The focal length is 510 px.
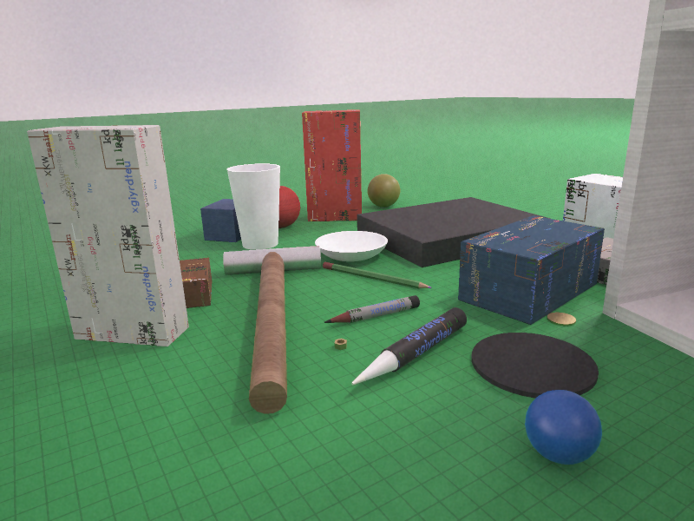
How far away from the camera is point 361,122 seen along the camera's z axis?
282.4 centimetres

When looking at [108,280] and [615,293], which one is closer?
[108,280]

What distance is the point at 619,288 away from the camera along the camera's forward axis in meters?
0.44

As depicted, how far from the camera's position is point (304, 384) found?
14.52 inches

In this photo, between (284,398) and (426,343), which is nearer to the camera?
(284,398)

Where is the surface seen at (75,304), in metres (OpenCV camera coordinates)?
(-0.232, 0.037, 0.432)

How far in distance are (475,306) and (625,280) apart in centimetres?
13.0

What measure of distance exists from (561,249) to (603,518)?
0.25 meters

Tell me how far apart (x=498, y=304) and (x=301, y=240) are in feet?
1.05

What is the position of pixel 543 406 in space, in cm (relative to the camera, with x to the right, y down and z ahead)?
(10.8, 8.0, 27.8)

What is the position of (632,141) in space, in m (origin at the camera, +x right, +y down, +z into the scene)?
(0.232, -0.096, 0.411)

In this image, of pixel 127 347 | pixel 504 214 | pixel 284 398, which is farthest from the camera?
pixel 504 214

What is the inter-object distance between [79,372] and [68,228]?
0.376 ft

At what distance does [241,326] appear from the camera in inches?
18.09

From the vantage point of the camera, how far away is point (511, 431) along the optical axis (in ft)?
1.03

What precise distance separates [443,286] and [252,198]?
0.27m

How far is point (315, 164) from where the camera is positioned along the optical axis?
77.4cm

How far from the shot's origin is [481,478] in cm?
27.7

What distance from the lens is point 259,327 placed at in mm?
405

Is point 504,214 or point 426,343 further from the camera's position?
point 504,214

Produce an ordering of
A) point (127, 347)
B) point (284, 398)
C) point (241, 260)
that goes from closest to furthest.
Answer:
point (284, 398) < point (127, 347) < point (241, 260)

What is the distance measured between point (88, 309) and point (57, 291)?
0.16 meters

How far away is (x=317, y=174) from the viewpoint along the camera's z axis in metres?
0.78
